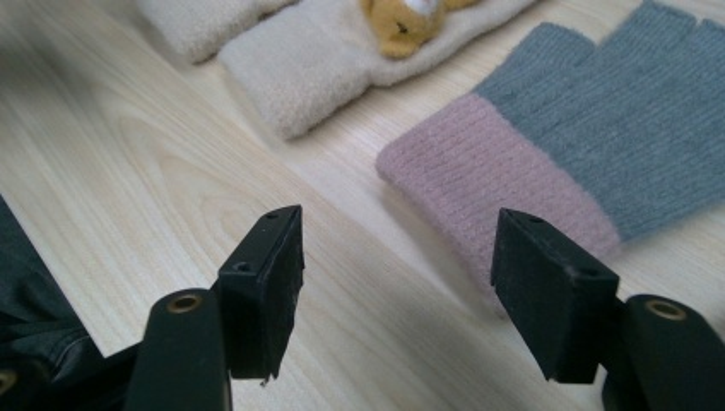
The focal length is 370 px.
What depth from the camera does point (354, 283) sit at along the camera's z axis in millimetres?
145

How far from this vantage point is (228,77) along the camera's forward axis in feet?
0.672

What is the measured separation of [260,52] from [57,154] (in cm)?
12.5

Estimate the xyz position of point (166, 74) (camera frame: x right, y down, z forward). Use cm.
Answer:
(-11.3, -7.7, 21.4)

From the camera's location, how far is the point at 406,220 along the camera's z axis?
6.03 inches

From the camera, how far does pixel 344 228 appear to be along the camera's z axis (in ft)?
0.512

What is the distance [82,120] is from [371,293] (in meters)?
0.192

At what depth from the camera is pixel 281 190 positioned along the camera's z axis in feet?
0.553

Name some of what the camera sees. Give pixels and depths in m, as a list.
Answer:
- pink cuff (488, 180): 0.137 m

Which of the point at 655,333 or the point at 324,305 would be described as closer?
the point at 655,333

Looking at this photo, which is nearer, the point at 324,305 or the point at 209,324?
the point at 209,324

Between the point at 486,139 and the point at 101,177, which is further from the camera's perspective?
the point at 101,177

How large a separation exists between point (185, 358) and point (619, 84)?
181 millimetres

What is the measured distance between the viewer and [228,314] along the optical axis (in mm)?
68

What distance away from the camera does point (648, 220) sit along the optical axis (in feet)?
0.408

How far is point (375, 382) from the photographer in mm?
129

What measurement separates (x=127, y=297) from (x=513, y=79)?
19.1cm

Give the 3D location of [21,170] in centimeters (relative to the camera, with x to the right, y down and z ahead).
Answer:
(-18.3, -2.0, 19.8)
